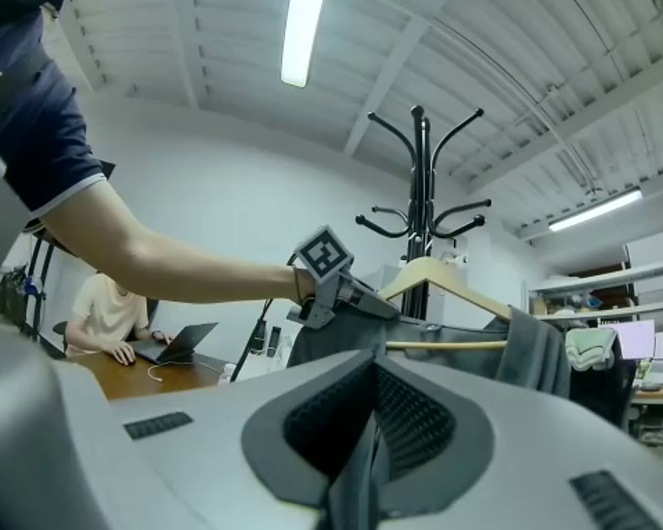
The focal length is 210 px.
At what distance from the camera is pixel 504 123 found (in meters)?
1.168

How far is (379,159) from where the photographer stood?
207.8 cm

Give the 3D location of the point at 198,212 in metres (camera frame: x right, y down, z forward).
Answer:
(-1.123, -0.419, 1.632)

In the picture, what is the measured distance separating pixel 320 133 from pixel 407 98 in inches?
38.29

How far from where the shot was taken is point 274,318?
1573 millimetres

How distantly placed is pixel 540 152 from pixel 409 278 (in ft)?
6.700

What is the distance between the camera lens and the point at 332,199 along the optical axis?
6.156 ft

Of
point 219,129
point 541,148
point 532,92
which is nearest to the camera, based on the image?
point 532,92

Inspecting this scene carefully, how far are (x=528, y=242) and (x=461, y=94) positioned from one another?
2.746 metres

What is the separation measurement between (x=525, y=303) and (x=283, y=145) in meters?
3.587

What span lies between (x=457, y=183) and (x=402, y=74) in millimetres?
1368

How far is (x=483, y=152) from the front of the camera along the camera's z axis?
1.546 metres

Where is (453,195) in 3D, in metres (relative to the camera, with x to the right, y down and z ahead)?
(1.302, -0.754, 1.940)

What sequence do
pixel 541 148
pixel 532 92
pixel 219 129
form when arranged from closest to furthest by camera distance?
pixel 532 92, pixel 541 148, pixel 219 129

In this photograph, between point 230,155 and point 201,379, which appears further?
point 230,155

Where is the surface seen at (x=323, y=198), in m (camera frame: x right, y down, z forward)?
(-0.086, -0.602, 1.859)

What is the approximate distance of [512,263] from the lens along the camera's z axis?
88.44 inches

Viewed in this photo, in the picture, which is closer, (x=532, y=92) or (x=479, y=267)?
(x=532, y=92)

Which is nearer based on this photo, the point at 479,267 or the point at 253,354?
the point at 253,354

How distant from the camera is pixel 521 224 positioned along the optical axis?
238.5cm

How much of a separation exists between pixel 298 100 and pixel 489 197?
2.479m

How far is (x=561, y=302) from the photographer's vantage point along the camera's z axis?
6.287 feet

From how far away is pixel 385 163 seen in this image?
6.843 ft
